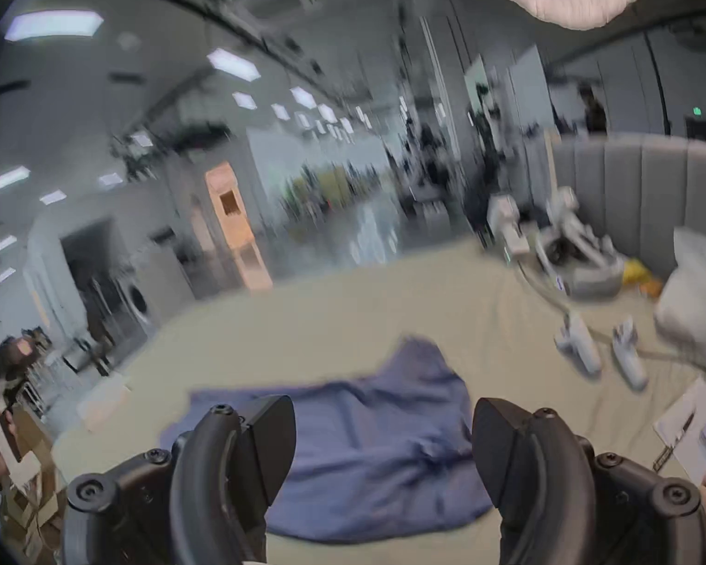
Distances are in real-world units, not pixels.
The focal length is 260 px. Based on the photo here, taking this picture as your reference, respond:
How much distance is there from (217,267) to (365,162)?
4820 millimetres

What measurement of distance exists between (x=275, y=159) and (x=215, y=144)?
1964 millimetres

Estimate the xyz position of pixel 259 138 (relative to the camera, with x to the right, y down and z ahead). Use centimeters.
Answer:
(-280.6, -411.5, 663.6)

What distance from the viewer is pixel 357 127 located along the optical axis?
6743 millimetres

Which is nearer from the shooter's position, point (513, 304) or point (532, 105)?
point (513, 304)

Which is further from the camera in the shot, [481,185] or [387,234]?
[387,234]

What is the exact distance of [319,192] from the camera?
24.245 feet

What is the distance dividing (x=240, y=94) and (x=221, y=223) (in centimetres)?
397.9

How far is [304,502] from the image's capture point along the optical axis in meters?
0.28

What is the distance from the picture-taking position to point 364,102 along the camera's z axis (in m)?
6.52

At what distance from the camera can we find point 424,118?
6.29m

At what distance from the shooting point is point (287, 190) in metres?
7.32

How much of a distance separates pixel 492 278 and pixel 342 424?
57.1 centimetres

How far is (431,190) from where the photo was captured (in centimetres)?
382.4

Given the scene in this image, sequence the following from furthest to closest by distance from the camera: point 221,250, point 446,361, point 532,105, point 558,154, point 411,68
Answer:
1. point 221,250
2. point 411,68
3. point 532,105
4. point 558,154
5. point 446,361

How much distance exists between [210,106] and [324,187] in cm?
449.5

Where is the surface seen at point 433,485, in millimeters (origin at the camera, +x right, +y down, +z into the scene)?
(94, 259, 258)

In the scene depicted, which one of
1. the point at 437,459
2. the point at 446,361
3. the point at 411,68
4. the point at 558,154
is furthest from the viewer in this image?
the point at 411,68

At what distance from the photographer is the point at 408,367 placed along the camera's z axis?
1.504 feet

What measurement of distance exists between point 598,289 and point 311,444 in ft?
2.24

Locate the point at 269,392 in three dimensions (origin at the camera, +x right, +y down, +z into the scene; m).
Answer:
(-0.188, 0.239, 0.530)

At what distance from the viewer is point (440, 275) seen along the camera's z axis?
0.82 metres

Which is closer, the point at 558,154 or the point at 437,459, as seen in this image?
the point at 437,459
